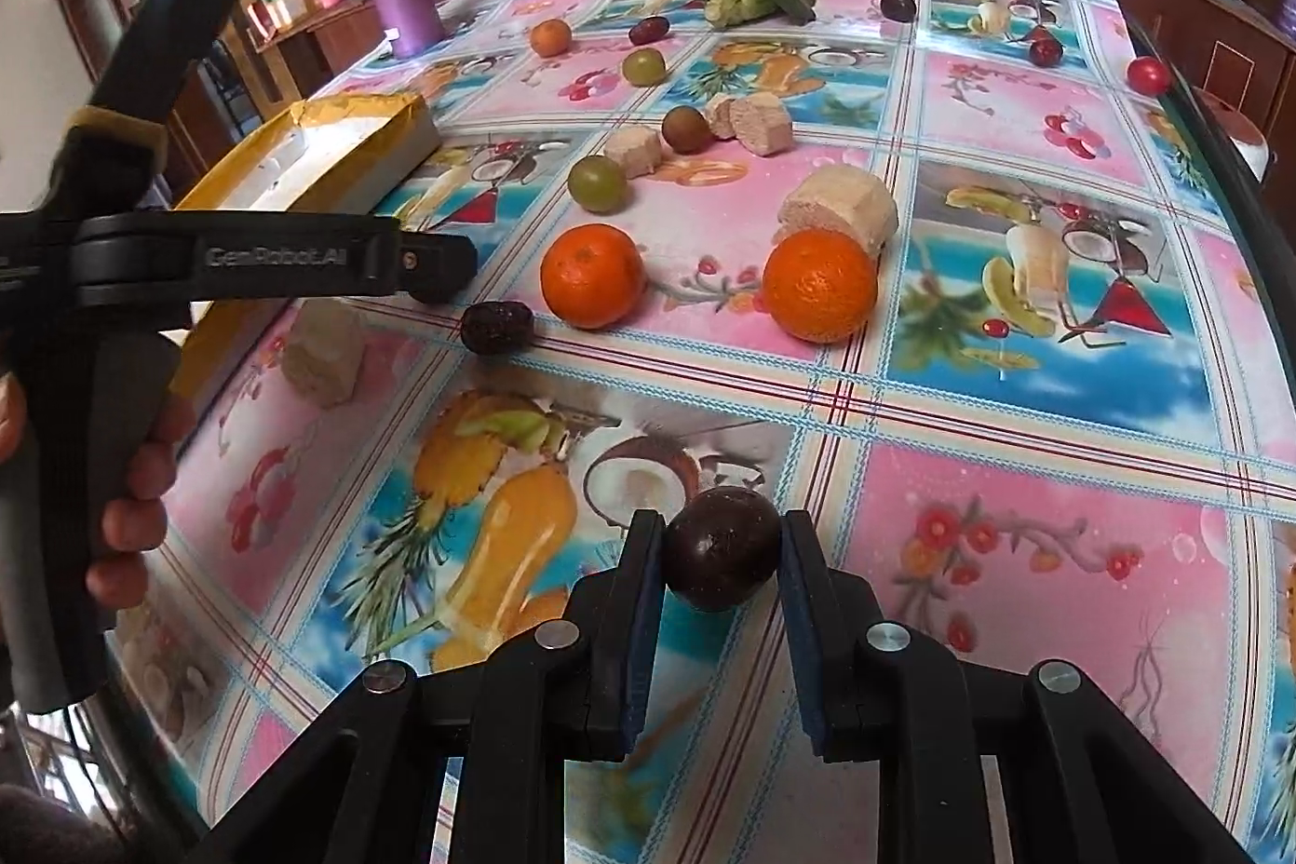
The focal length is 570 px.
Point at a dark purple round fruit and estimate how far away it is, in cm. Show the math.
Location: (719, 545)
Edge pixels: (675, 594), (769, 500)
Size in pixels = sqrt((769 - 675)**2 + (594 - 500)**2) = 133 px
Physical size ~ 2.7 cm
Distance from the camera = focal length * physical size / size in pixels = 570 * 2.7 / 133 = 11.6 cm
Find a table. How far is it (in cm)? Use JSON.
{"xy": [1044, 411], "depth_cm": 15.4}
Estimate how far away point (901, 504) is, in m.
0.143
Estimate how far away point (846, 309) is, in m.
0.159
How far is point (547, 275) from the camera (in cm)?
18.1
